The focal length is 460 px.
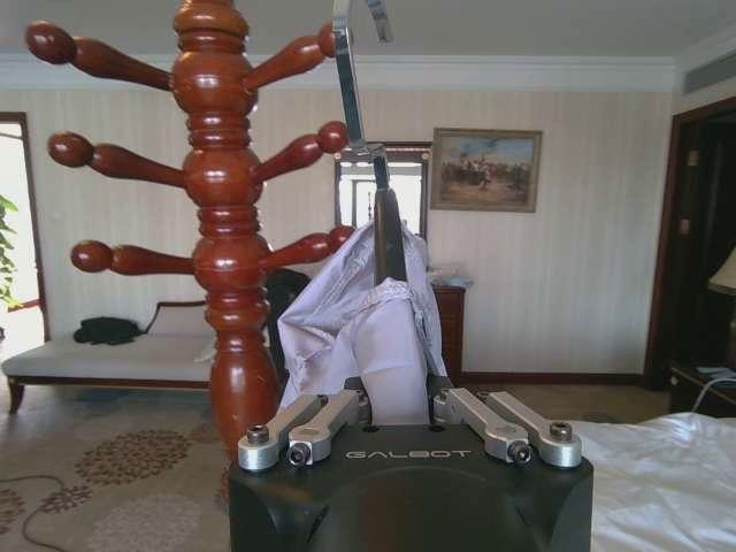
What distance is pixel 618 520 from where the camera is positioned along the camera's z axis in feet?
3.861

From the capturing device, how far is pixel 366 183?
3.427 m

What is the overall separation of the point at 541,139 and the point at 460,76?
77.6 cm

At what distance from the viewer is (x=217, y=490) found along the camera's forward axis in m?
2.292

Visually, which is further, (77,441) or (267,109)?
(267,109)

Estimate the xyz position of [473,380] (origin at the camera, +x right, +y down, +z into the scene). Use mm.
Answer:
(853, 810, 3747)

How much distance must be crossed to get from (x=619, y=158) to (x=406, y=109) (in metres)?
1.675

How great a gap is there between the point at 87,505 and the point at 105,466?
349 mm

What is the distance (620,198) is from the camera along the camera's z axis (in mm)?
3507

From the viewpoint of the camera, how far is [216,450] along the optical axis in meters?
2.662

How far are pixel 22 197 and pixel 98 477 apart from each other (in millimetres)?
2969

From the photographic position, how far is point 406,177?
347.1cm

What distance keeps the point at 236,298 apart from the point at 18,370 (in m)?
3.445

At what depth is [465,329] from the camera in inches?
146.18

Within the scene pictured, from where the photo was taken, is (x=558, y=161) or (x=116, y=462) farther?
(x=558, y=161)

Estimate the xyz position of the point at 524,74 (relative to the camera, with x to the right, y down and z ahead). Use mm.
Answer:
(1158, -1556, 3370)

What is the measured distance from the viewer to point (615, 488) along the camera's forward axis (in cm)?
131.7

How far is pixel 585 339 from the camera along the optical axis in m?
3.702

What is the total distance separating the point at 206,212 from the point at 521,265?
342.9cm

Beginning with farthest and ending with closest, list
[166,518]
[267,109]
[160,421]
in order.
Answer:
[267,109]
[160,421]
[166,518]

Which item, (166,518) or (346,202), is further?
(346,202)

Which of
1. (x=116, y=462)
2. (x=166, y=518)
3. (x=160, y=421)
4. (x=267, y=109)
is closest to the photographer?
(x=166, y=518)

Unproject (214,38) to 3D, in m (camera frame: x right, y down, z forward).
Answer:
(-0.150, -0.235, 0.434)
